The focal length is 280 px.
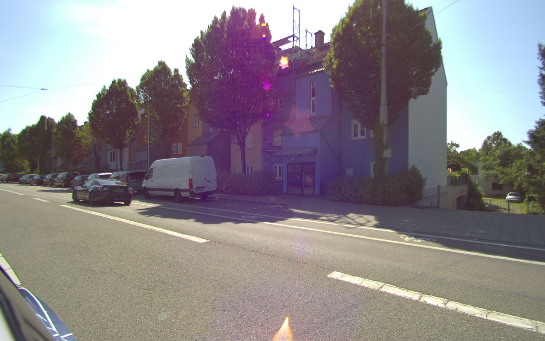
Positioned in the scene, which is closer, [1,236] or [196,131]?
[1,236]

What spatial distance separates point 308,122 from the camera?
739 inches

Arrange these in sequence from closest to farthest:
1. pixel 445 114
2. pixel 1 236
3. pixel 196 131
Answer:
pixel 1 236, pixel 445 114, pixel 196 131

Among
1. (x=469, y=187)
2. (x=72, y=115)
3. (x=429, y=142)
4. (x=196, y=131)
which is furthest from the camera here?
(x=72, y=115)

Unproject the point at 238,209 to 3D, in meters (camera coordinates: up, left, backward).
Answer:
(-1.88, 1.43, -13.88)

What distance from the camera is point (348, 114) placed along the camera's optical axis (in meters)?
18.5

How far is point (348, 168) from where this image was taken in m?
18.5

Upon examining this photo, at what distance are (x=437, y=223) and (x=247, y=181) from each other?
1177 cm

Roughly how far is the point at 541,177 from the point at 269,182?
1051 inches

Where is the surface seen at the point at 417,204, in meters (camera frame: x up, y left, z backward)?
(-1.79, -7.92, -15.03)

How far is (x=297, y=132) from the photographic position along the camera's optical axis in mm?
18148

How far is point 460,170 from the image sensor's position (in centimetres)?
3179

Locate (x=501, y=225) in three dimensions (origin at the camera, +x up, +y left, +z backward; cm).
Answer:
(-172, -735, -891)

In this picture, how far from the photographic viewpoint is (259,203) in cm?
1533

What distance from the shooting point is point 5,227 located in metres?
7.84

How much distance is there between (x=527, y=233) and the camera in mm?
7696

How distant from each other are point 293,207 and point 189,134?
20582 mm

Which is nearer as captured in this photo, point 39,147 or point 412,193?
point 412,193

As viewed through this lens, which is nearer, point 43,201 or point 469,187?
point 43,201

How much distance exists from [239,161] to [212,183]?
8761mm

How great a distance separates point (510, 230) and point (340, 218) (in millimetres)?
4930

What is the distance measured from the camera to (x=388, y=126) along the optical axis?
13.3 m

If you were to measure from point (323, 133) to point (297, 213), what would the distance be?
6.73 m
